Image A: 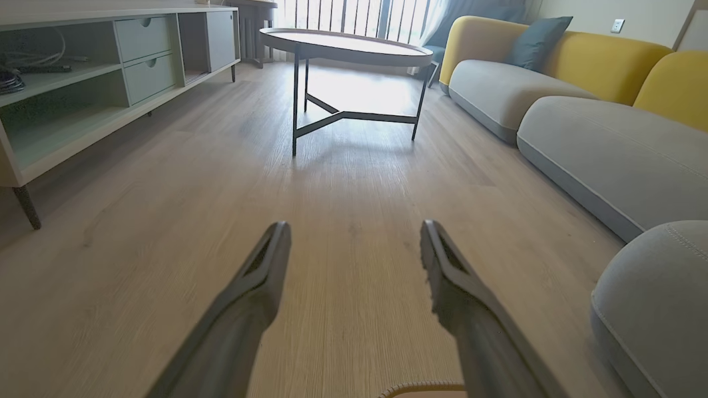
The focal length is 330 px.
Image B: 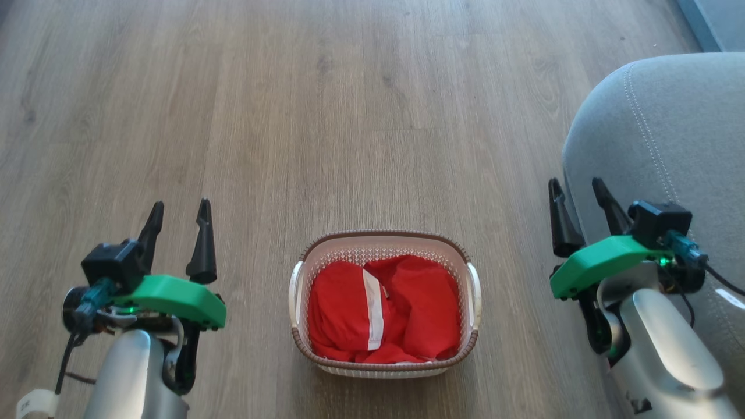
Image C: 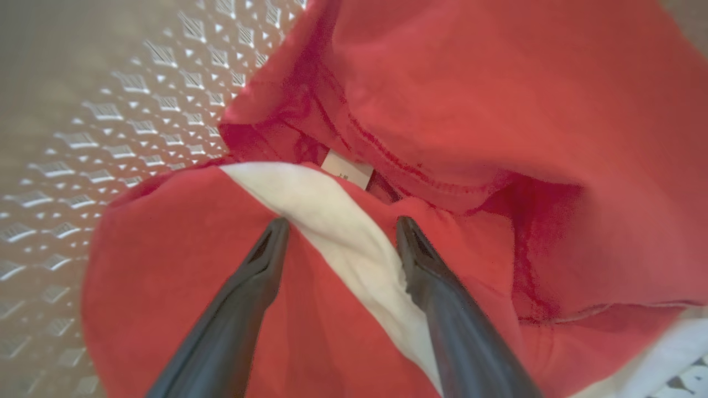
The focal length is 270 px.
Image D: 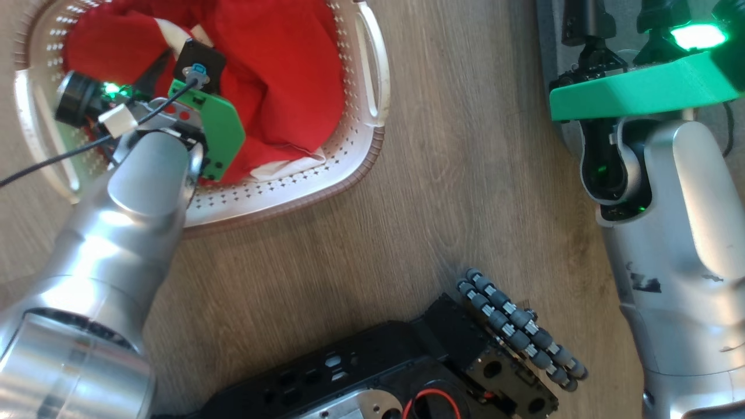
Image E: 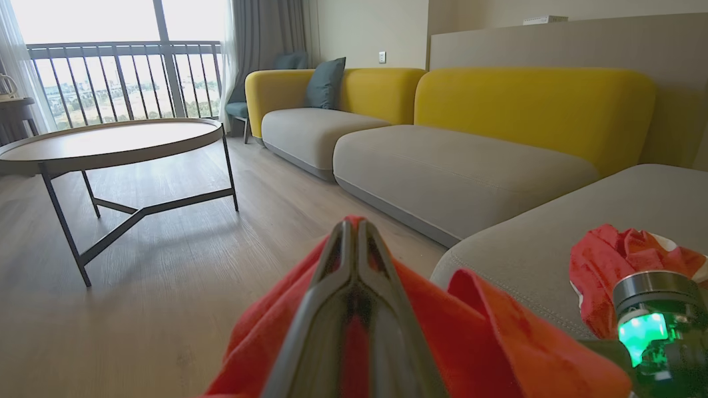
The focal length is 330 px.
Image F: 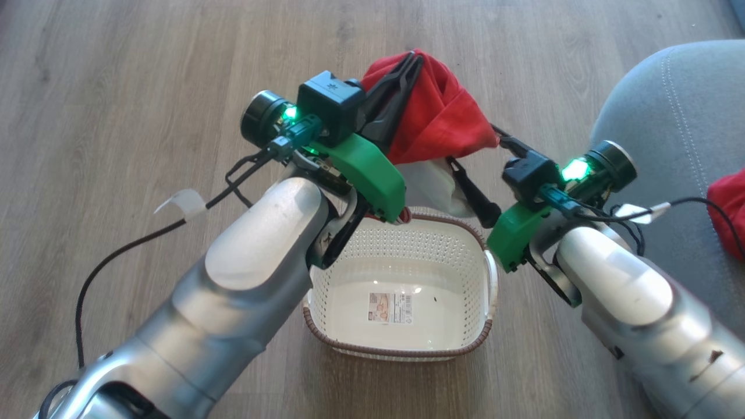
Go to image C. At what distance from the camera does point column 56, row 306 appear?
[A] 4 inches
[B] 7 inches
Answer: [A] 4 inches
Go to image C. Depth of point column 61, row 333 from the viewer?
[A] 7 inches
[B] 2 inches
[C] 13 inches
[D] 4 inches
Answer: [D] 4 inches
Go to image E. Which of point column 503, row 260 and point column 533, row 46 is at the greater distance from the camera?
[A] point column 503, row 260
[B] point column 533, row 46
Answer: [B] point column 533, row 46
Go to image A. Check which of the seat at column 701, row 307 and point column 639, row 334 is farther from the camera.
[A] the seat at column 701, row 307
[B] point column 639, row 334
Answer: [B] point column 639, row 334
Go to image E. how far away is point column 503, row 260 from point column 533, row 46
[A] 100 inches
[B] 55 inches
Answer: [B] 55 inches
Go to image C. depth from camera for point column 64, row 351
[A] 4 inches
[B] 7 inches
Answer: [A] 4 inches
